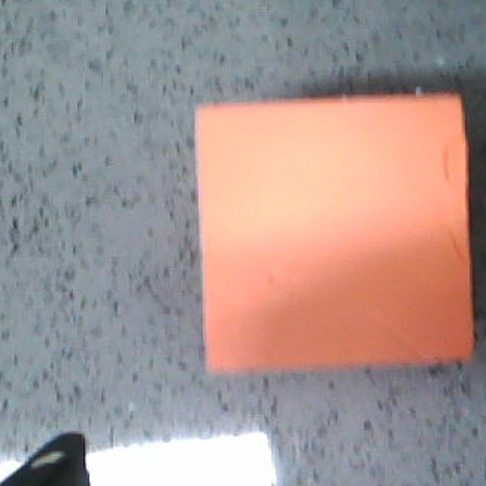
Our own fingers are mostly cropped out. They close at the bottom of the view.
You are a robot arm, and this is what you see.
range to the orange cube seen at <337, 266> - 163 millimeters
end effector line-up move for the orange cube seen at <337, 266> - 0 millimeters to the left; 17 millimeters up
